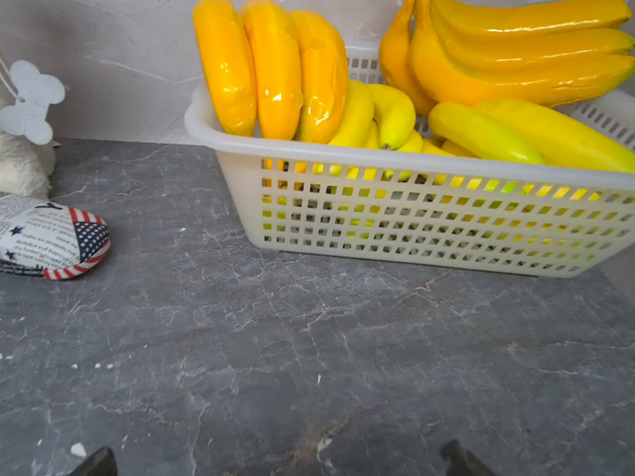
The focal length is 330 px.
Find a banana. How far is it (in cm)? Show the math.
Position in the image: (217, 22)
Endpoints: (203, 71), (252, 60)
Apparent size = √((252 - 203)² + (71 - 60)²) = 50 px
Physical size ≈ 3.1 cm
Distance = focal length · physical size / apparent size = 330 · 3.1 / 50 = 20.5 cm
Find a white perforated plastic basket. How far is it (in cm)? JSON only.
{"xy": [396, 206], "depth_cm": 22.1}
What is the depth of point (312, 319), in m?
0.23
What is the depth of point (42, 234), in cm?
22.6
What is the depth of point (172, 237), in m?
0.29
